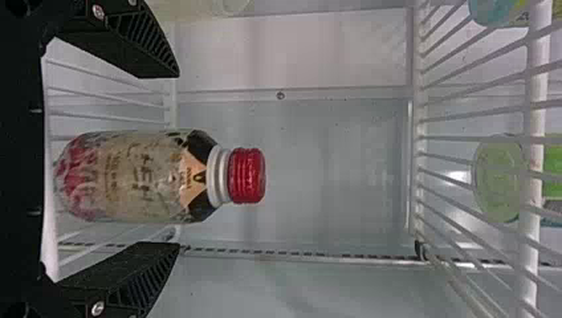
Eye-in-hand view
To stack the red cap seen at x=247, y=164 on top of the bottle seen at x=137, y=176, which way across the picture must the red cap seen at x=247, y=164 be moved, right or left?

left

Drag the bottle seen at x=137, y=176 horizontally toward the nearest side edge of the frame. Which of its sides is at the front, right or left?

left

